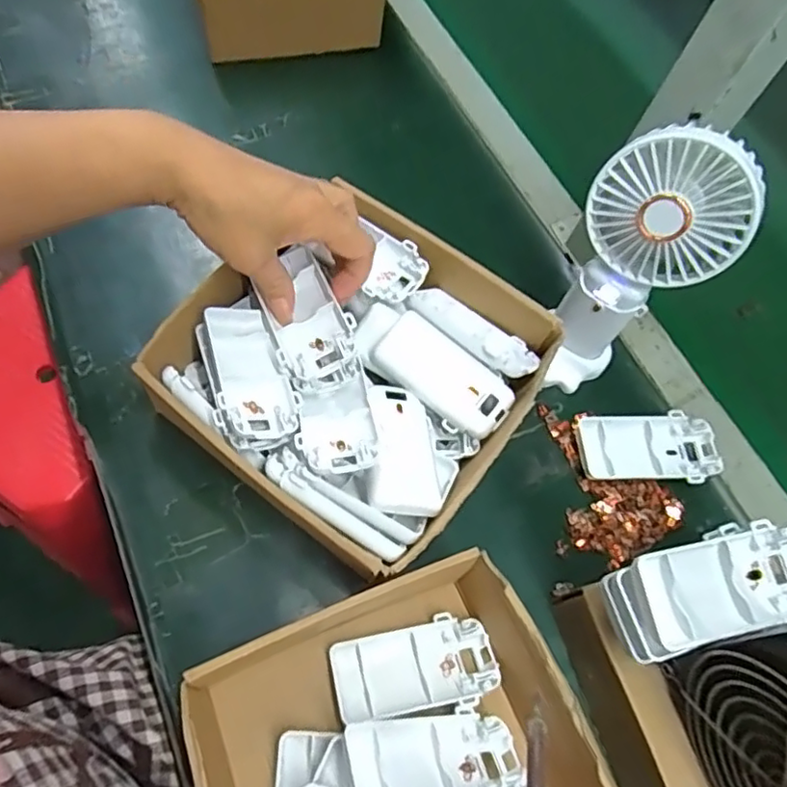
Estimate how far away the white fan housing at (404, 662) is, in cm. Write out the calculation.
Endpoints: (332, 681), (494, 654)
Physical span: about 9.7 cm
Span in the image = sqrt((494 - 332)^2 + (681 - 654)^2) = 164 px
Focal length: about 620 px
Depth = focal length * physical span / span in the image = 620 * 9.7 / 164 = 36.7 cm
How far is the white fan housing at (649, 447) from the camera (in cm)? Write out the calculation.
Endpoints: (578, 448), (717, 448)
Physical span: about 9.9 cm
Span in the image = 717 - 578 = 139 px
Depth = focal length * physical span / span in the image = 620 * 9.9 / 139 = 44.2 cm
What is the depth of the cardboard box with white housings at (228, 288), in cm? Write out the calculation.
Endpoints: (216, 268), (483, 479)
Physical span: about 23.0 cm
Span in the image = sqrt((483 - 216)^2 + (479 - 268)^2) = 340 px
Depth = focal length * physical span / span in the image = 620 * 23.0 / 340 = 41.9 cm
